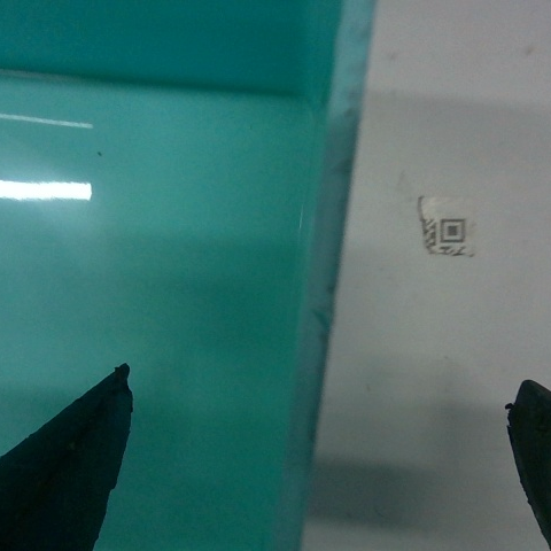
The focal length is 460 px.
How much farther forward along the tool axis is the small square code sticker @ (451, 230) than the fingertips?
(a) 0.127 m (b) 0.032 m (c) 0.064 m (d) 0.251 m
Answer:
c
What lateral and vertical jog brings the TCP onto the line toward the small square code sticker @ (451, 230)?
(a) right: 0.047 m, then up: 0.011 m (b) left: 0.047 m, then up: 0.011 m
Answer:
a
